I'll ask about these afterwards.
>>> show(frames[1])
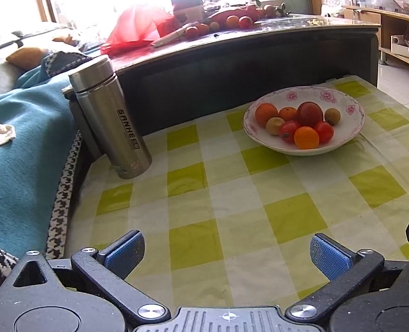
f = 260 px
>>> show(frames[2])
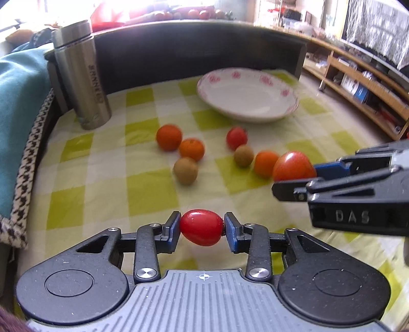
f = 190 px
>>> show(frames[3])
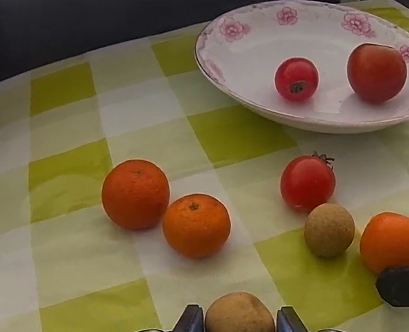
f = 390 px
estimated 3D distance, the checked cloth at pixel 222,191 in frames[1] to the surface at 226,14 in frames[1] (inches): 18.4
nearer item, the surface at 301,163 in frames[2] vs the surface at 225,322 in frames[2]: surface at 225,322 in frames[2]
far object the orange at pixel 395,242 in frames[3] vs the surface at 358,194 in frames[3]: surface at 358,194 in frames[3]
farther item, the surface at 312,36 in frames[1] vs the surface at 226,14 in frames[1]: surface at 226,14 in frames[1]
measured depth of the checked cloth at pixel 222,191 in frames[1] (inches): 12.5
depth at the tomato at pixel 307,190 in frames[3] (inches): 7.5
